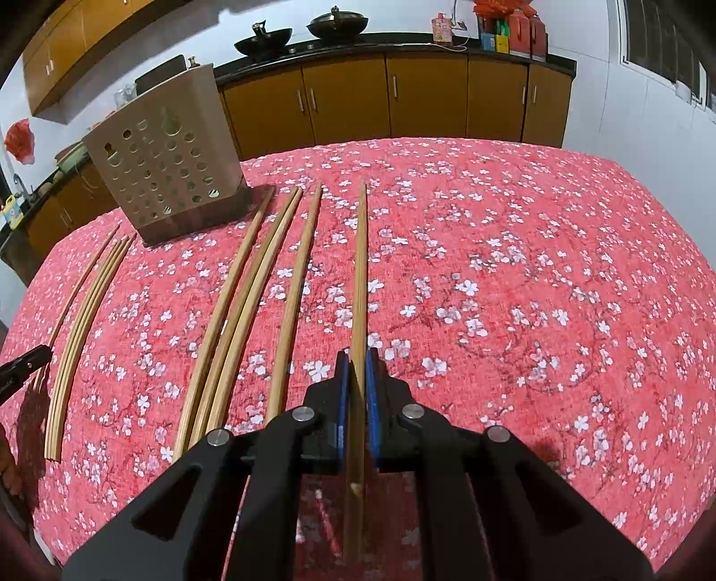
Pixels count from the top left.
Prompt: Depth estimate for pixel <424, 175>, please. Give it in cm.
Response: Maybe 24.4 cm.

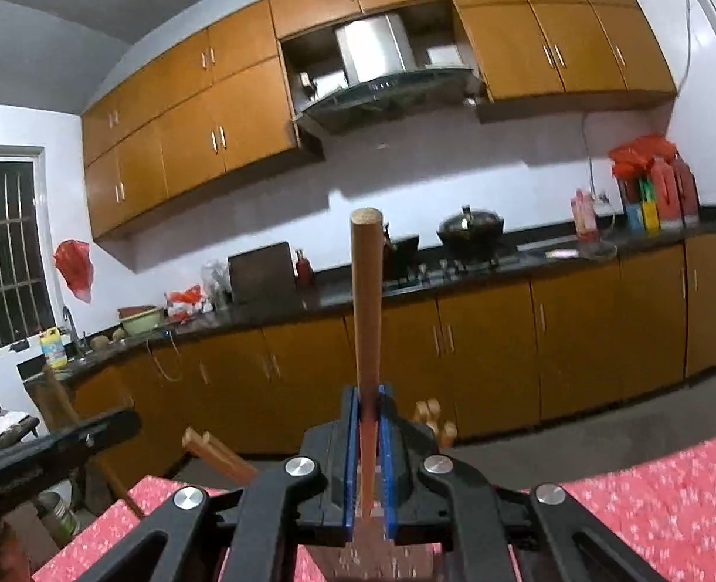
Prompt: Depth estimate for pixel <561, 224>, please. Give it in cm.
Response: Maybe 168.8 cm.

